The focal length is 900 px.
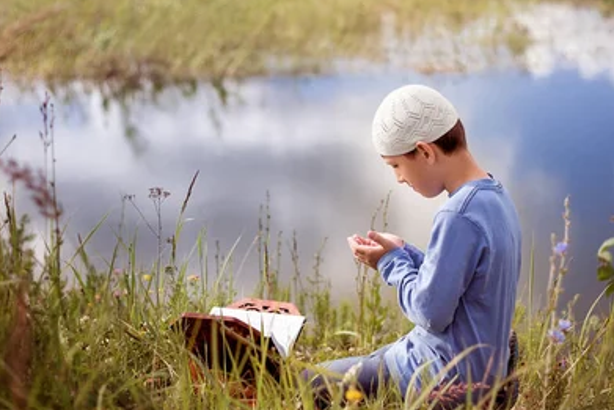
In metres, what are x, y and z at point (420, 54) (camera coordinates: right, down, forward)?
(0.76, -1.01, 6.05)

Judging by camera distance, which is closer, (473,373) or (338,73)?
(473,373)

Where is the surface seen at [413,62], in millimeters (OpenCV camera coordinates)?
(703, -941, 5924)

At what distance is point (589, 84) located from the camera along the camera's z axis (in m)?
5.63

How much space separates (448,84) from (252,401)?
3993mm

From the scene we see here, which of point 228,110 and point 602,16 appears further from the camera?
point 602,16

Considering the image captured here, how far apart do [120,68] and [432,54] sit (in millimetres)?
2058

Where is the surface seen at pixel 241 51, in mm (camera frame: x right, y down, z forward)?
(-431, -1006, 5868)

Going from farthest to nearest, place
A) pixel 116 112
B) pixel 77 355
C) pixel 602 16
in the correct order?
pixel 602 16 → pixel 116 112 → pixel 77 355

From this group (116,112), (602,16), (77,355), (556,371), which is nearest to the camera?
(77,355)

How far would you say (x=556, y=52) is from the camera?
6075 mm

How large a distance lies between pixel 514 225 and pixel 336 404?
1.77ft

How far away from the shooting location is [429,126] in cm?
169

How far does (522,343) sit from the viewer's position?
103 inches

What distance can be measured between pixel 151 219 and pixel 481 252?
3.17 meters

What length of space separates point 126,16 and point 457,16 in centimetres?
256

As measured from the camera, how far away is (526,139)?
5.06 m

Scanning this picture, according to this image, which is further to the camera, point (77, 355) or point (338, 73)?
point (338, 73)

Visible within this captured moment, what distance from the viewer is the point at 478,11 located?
694 centimetres

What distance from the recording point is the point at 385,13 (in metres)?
6.82

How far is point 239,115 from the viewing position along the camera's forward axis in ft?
17.3

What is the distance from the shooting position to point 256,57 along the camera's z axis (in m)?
5.93

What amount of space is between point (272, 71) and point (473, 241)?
4357 millimetres
